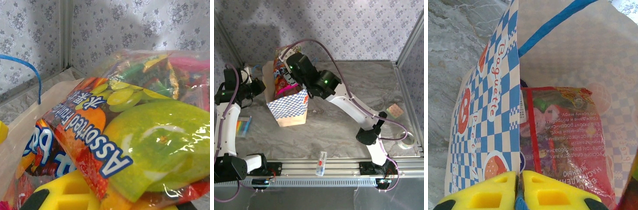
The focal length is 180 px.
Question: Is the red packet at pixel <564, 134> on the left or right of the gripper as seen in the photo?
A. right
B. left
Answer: A.

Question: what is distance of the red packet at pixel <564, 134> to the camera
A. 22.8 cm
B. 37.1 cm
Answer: A.

